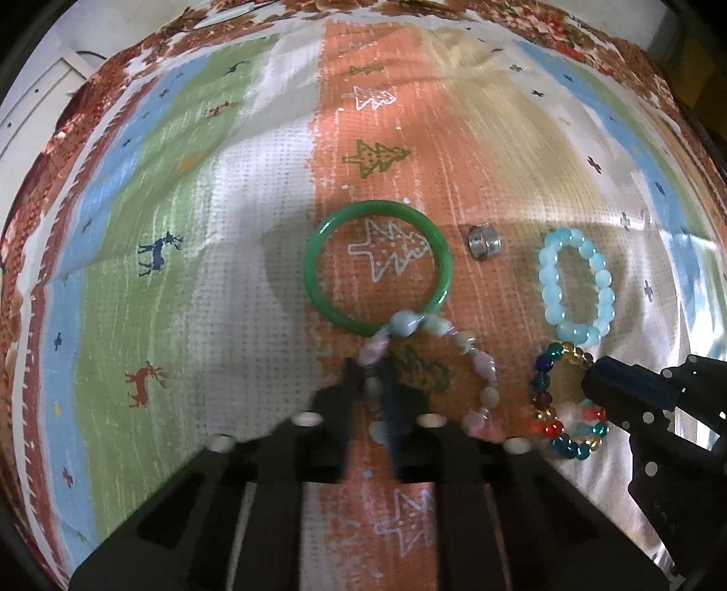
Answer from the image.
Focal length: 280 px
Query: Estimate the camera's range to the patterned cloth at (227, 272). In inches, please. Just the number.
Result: 5.3
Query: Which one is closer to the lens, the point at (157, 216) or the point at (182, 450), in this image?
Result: point at (182, 450)
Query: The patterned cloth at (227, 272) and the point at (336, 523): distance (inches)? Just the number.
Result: 5.3
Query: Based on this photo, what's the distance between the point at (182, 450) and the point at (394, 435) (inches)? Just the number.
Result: 4.3
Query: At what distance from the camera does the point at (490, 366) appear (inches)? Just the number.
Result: 4.5
